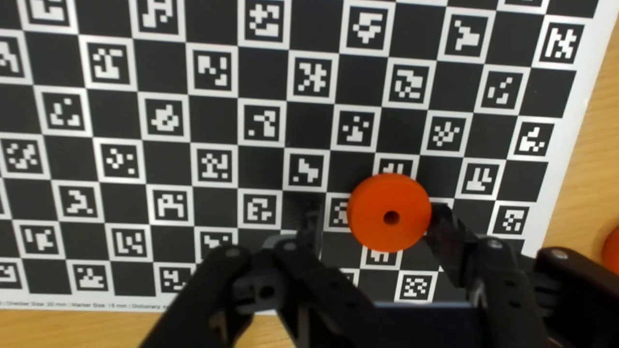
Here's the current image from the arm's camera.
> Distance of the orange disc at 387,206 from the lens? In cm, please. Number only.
15.4
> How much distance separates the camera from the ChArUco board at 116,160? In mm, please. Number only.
152
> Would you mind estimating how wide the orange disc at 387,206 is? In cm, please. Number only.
3.7
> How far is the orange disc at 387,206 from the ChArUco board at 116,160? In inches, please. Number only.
4.6
